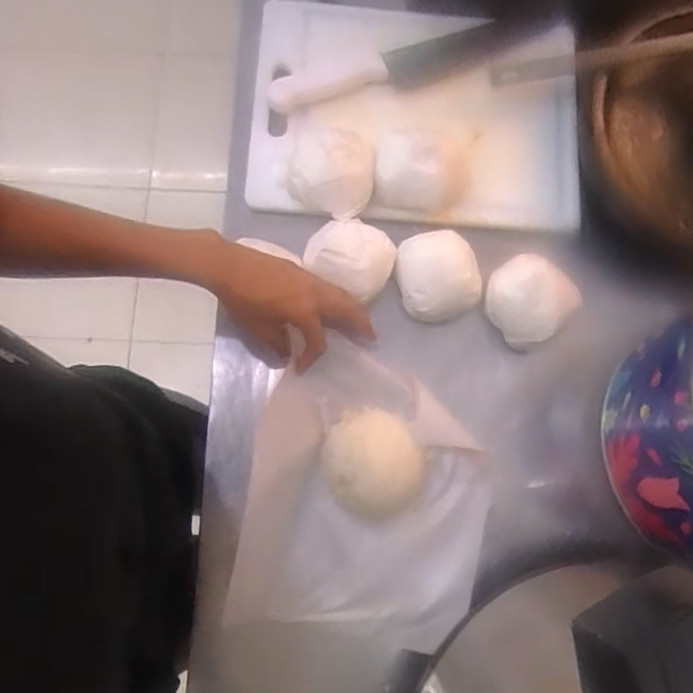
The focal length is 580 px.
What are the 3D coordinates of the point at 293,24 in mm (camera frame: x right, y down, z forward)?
(-62, -373, 665)

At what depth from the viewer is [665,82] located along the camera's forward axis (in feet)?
1.896

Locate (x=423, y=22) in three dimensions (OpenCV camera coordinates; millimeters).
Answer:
(82, -348, 614)

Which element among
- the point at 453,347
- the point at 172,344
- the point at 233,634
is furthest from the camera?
the point at 172,344

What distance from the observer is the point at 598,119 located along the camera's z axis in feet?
1.833

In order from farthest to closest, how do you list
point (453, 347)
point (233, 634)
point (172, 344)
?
point (172, 344) → point (453, 347) → point (233, 634)

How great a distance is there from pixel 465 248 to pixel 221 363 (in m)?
0.258

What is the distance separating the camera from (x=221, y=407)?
21.85 inches

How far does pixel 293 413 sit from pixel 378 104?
34.2 centimetres

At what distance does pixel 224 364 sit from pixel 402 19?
421mm

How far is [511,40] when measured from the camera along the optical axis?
620mm

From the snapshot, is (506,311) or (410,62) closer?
(506,311)

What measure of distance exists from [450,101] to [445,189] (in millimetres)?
115

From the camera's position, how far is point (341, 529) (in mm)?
540

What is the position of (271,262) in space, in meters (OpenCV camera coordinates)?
(-0.066, -0.074, 0.508)

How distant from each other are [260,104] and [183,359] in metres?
0.896

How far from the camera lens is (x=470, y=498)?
0.549 meters

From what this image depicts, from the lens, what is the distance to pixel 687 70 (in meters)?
0.578

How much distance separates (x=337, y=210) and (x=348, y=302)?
0.364ft

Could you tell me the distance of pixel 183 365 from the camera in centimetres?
138.6

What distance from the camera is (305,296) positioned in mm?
485

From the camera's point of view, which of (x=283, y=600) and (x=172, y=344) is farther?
(x=172, y=344)
